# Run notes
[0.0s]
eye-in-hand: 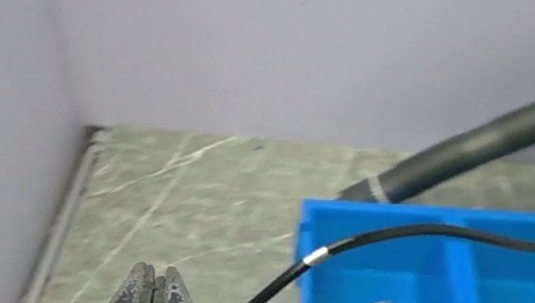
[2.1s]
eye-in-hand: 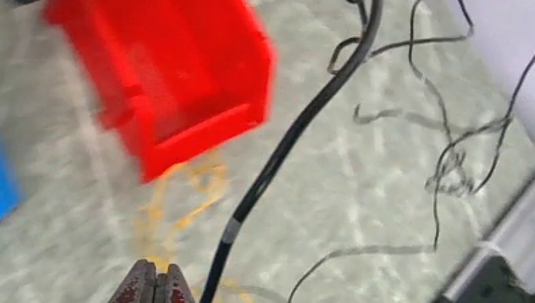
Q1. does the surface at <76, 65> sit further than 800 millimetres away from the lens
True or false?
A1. False

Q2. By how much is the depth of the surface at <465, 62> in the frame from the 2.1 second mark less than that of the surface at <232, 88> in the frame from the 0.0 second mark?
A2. 121 millimetres

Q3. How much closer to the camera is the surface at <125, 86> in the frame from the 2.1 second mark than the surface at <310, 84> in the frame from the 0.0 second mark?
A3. 400 millimetres

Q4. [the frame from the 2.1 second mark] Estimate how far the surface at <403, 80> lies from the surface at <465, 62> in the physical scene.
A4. Roughly 94 millimetres

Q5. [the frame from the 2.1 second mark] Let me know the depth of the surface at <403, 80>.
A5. Roughly 618 millimetres

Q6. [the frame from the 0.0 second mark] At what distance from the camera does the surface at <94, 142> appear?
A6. Roughly 848 millimetres

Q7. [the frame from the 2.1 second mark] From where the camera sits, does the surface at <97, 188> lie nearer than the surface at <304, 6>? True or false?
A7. True

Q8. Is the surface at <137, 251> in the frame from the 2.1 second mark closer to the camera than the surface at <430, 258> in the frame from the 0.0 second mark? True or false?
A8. True

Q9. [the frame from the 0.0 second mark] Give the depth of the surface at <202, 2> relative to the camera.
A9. Roughly 707 millimetres

